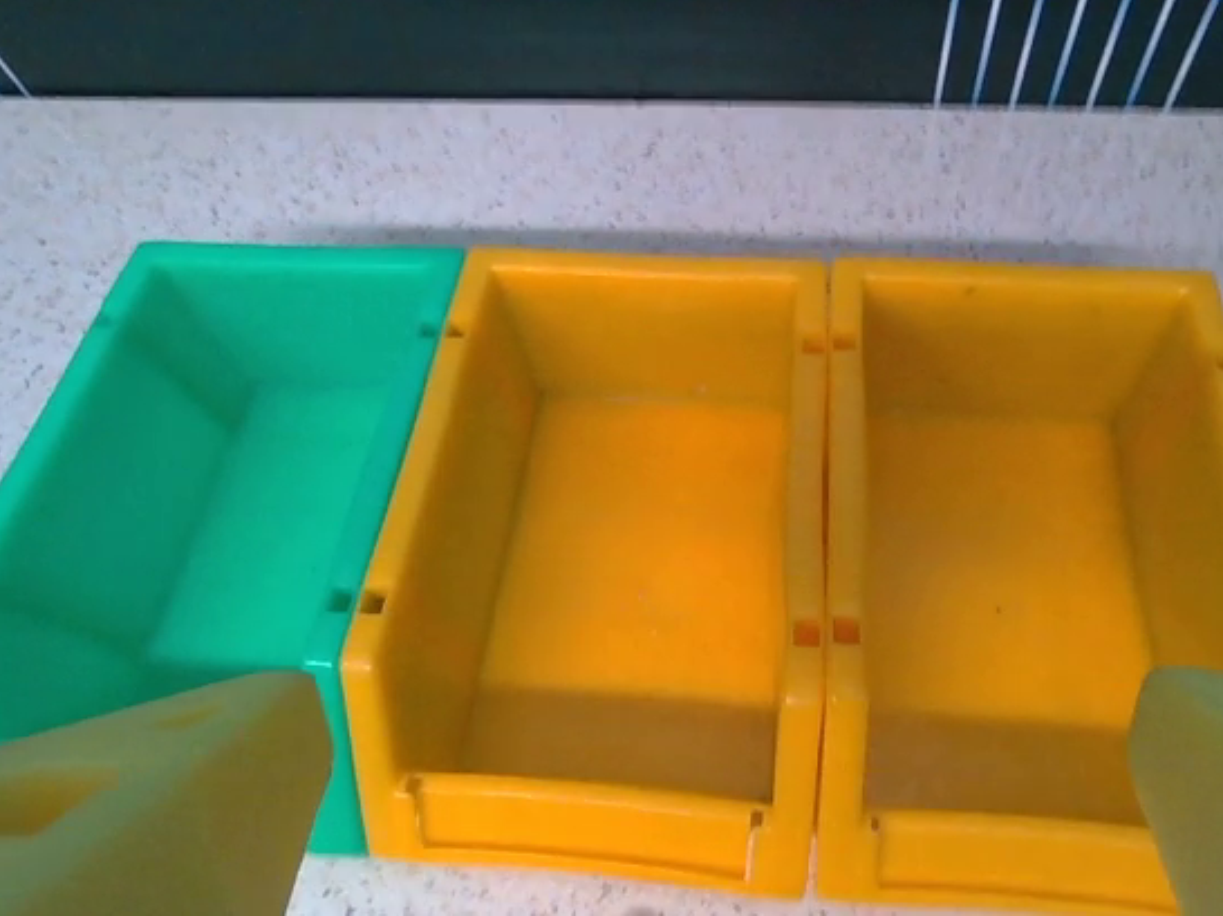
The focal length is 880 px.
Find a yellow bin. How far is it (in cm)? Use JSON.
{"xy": [583, 659], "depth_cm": 29.3}
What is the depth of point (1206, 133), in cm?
40.8
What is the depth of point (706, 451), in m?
0.332
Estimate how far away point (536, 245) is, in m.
0.395
